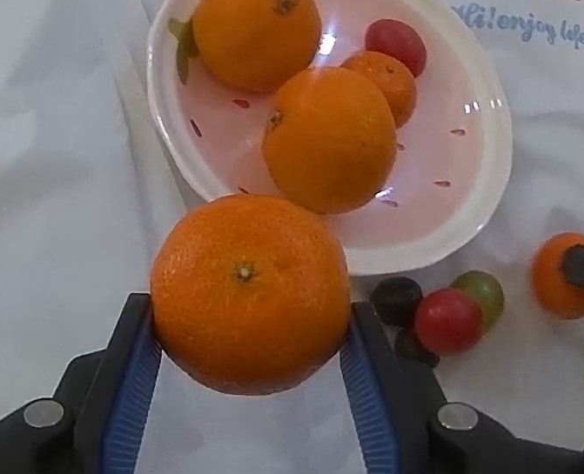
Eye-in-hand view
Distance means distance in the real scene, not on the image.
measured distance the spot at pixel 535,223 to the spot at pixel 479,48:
109 mm
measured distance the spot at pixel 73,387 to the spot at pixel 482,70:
284 mm
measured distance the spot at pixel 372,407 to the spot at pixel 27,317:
150 mm
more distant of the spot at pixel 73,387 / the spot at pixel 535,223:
the spot at pixel 535,223
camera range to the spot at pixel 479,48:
294 mm
